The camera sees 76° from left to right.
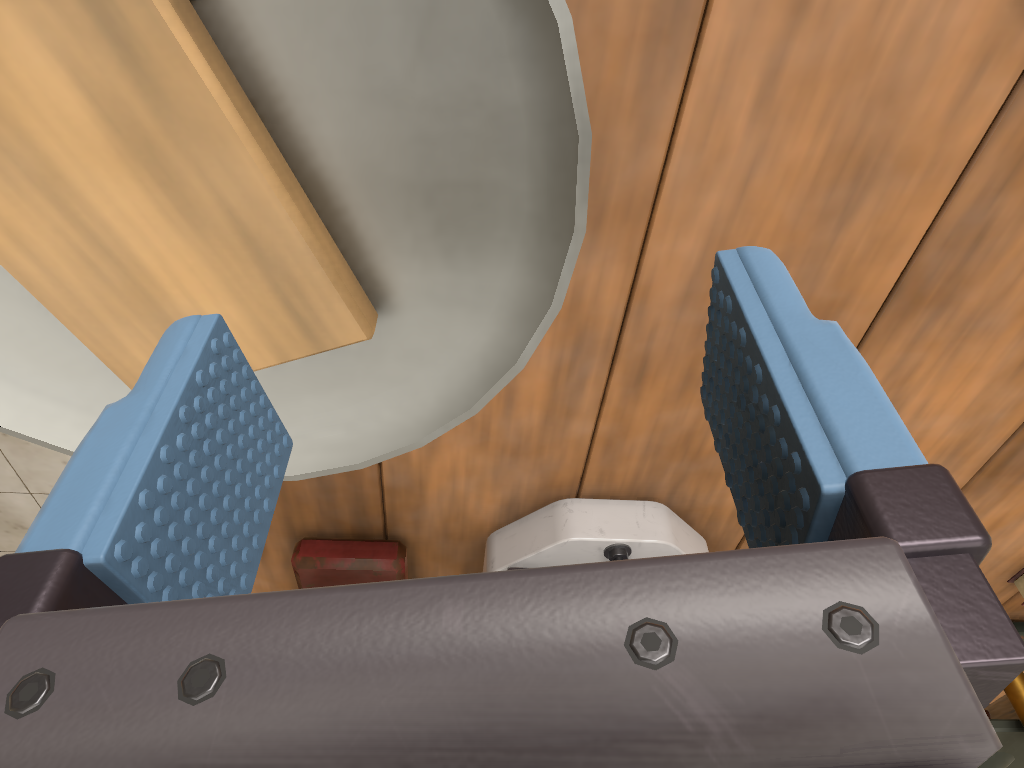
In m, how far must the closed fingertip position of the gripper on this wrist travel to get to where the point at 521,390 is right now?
0.388

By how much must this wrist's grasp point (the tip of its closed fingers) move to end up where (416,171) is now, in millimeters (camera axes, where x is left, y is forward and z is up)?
(17, 33, 48)

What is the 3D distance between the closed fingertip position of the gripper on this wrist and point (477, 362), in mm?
74

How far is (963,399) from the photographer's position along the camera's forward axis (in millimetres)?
537

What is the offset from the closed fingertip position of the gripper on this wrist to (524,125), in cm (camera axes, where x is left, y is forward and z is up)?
(-1.0, 2.6, 5.7)

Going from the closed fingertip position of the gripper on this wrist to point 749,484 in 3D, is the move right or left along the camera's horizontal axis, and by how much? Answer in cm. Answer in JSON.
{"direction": "right", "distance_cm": 4.6}

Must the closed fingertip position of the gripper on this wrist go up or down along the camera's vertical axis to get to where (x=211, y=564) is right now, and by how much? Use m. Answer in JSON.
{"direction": "down", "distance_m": 0.035}

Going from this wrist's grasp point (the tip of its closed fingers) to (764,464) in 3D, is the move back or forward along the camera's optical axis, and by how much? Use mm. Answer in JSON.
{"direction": "back", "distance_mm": 32}

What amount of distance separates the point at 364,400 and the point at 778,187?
0.306 m

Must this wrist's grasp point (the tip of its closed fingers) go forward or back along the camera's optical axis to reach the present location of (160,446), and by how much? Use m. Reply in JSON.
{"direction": "back", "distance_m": 0.032}

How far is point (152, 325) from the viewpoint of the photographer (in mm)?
180

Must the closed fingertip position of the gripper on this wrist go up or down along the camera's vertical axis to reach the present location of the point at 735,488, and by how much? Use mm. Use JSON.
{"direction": "down", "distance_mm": 24}

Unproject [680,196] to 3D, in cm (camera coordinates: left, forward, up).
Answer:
(-10.4, 40.4, 11.6)

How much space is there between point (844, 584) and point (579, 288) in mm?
399

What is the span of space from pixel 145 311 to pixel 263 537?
86mm

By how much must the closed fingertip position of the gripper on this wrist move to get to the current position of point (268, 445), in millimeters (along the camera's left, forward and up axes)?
(43, 4, -18)

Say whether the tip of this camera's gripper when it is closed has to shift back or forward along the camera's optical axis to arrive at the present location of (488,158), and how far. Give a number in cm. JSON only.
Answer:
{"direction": "forward", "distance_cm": 3.1}

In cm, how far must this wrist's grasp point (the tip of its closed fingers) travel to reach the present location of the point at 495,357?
7.0

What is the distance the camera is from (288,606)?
6.8 cm

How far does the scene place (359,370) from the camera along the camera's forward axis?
211 mm
